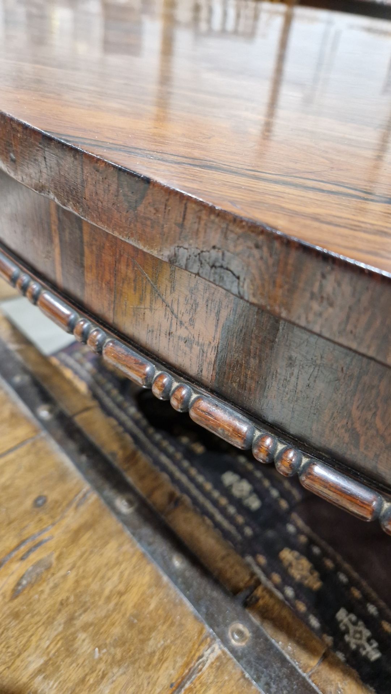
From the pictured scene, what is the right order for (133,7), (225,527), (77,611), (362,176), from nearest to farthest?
(362,176) → (77,611) → (225,527) → (133,7)

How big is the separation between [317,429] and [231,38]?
68 centimetres

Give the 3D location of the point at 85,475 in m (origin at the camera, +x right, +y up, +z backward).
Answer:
(-0.12, -0.14, -0.52)

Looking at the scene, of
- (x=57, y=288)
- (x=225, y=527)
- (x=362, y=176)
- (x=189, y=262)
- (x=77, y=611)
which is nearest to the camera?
(x=189, y=262)

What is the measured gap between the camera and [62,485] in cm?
52

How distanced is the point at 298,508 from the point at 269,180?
0.40 meters

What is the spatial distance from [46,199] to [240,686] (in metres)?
0.38

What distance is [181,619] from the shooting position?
0.41 metres

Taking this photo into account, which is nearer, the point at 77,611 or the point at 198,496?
the point at 77,611

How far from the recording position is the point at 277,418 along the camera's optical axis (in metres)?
0.22

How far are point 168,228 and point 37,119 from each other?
0.11 m

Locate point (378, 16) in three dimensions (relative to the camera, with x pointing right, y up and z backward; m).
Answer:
(0.57, 1.04, -1.53)

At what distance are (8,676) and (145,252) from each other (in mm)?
345

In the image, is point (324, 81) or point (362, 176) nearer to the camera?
point (362, 176)

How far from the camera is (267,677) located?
0.38 meters

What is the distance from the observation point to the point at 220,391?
0.24m

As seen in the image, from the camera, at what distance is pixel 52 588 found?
426 millimetres

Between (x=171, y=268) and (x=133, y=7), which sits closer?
(x=171, y=268)

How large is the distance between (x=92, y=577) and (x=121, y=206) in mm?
353

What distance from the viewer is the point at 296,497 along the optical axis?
21.0 inches

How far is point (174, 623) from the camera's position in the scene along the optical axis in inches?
16.1

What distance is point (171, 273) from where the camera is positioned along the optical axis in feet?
0.73

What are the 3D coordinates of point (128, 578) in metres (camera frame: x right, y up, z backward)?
(-0.06, -0.21, -0.44)
